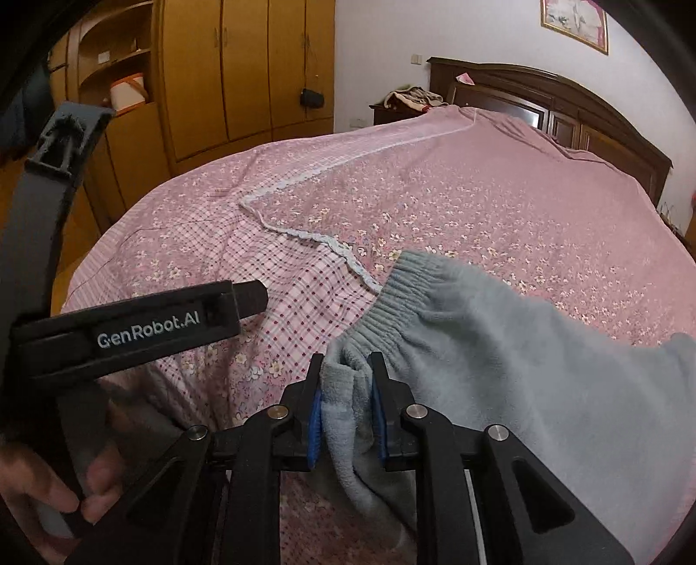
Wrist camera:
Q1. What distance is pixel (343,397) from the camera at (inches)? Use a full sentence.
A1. Pixel (343,397) appears at a camera distance of 3.6 in.

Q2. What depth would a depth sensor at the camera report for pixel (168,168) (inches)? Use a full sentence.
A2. The camera sees pixel (168,168) at a depth of 47.9 in.

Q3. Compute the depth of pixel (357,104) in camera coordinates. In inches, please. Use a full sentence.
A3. The picture puts pixel (357,104) at a depth of 79.2 in.

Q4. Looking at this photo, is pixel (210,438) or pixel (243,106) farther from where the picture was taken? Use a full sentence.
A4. Checking pixel (210,438) against pixel (243,106), the farther from the camera turns out to be pixel (243,106).

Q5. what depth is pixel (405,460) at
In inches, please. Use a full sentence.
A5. Seen from the camera, pixel (405,460) lies at a depth of 2.5 in.

